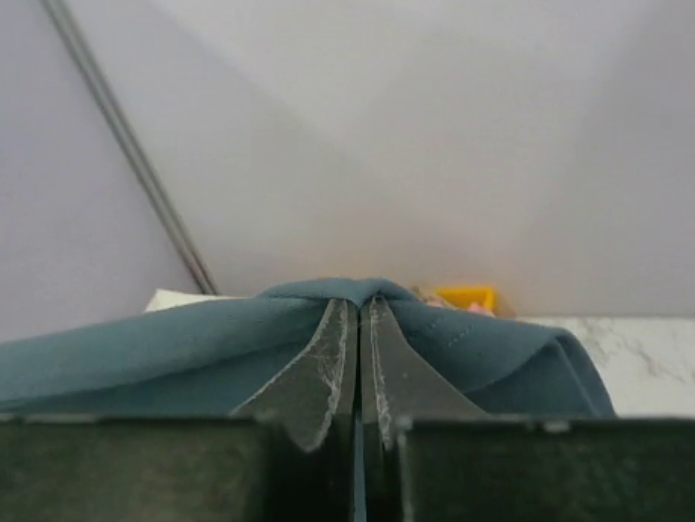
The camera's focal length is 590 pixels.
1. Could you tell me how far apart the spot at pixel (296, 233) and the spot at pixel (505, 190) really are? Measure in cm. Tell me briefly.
Straight-line distance, the spot at pixel (296, 233) to the spot at pixel (505, 190): 41.5 centimetres.
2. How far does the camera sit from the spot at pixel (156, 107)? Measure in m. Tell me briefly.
The z-distance from the camera to the spot at pixel (156, 107) is 1.074 metres.
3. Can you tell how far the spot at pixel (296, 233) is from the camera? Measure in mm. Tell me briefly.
From the lens, the spot at pixel (296, 233) is about 1115 millimetres away.
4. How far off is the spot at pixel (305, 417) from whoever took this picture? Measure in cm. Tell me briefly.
The z-distance from the camera to the spot at pixel (305, 417) is 7.8 centimetres.
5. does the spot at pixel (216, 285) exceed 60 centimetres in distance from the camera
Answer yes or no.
Yes
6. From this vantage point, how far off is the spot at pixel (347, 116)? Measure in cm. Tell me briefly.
In this image, the depth of the spot at pixel (347, 116) is roughly 91.3 centimetres.
